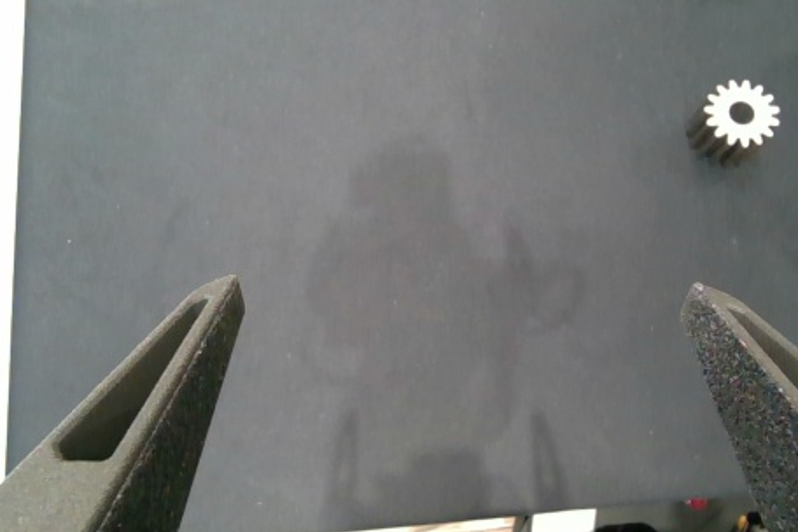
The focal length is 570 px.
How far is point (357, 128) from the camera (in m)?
0.362
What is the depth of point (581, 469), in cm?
31.8
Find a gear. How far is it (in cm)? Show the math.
Location: (737, 119)
Opposite edges: (709, 98), (757, 146)
Apparent size = sqrt((757 - 709)^2 + (146 - 98)^2) = 68 px
True size: about 3.9 cm
Distance = focal length * true size / apparent size = 570 * 3.9 / 68 = 32.7 cm
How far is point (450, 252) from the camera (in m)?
0.344
